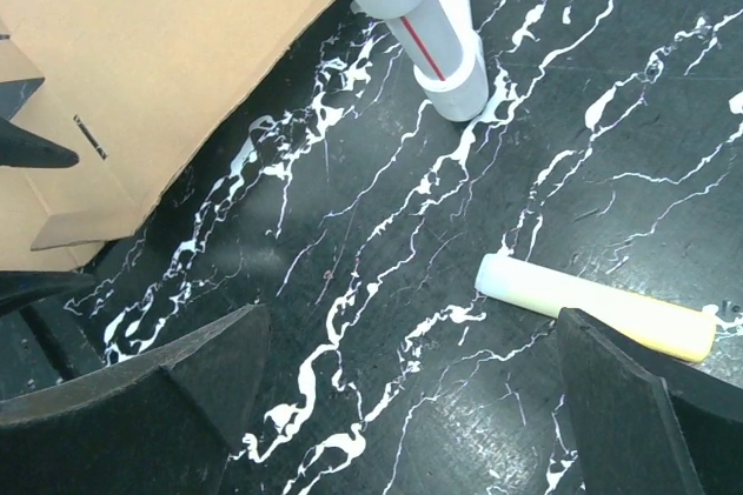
Question: To center the gripper on the cardboard at 152,46, go left or right?
Answer: Left.

Question: how far forward must the claw go to be level with the cardboard at 152,46
Answer in centimetres.
Answer: 31.6 centimetres.

